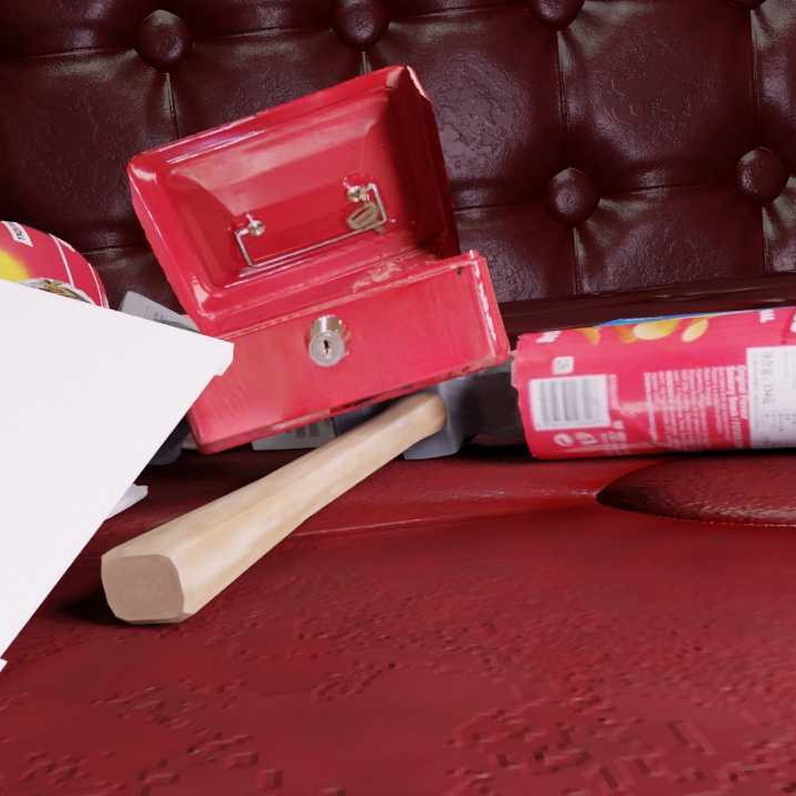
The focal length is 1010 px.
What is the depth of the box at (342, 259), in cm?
50.9
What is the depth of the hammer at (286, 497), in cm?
47.2
